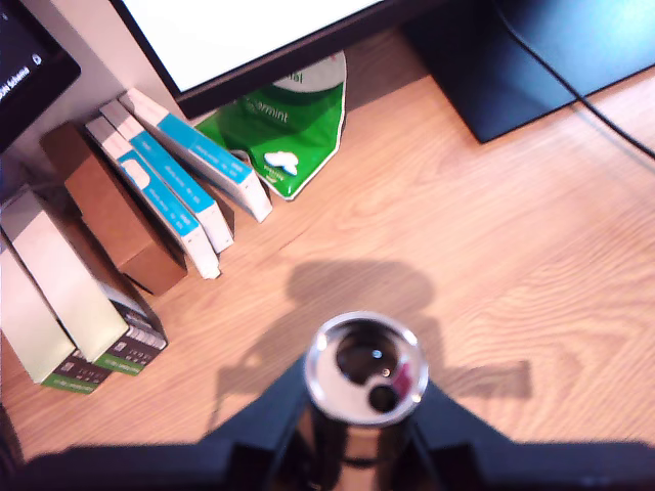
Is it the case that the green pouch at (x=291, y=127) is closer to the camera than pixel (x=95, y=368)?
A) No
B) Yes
A) No

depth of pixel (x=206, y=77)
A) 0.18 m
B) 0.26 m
B) 0.26 m

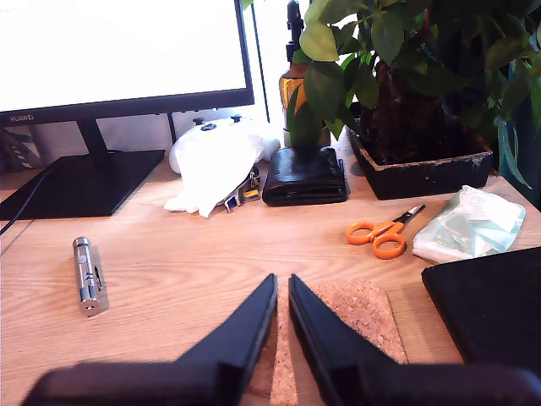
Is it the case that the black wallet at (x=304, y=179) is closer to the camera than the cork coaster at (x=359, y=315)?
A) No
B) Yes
A) No

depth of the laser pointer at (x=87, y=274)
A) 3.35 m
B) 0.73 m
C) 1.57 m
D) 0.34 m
D) 0.34 m

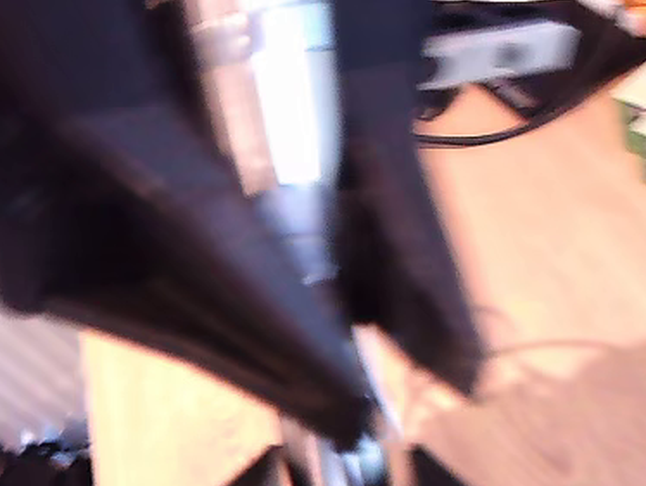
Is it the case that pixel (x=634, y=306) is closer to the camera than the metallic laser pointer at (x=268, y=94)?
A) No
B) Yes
A) No

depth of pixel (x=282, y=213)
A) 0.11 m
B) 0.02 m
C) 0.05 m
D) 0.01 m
A) 0.11 m

